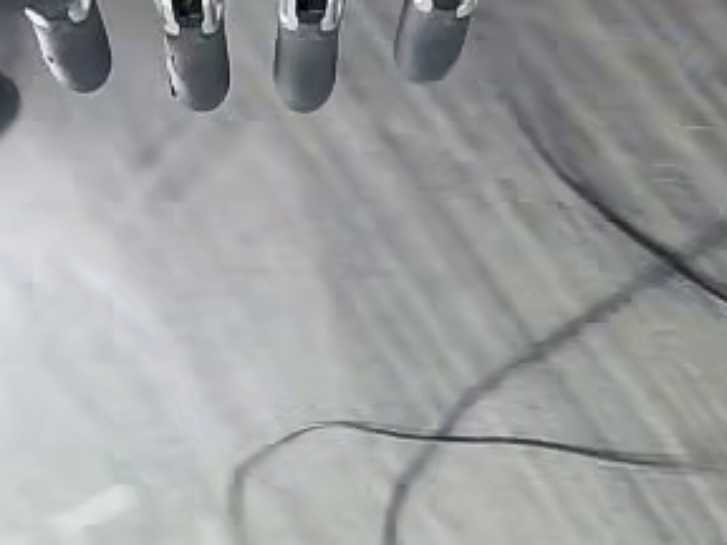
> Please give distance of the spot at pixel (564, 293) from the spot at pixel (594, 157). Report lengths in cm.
13.4 cm
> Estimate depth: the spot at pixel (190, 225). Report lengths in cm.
105.4 cm
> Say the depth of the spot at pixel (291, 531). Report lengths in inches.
43.7 in
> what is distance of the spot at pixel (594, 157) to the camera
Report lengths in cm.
73.7 cm
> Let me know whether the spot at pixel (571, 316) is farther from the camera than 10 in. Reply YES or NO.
YES
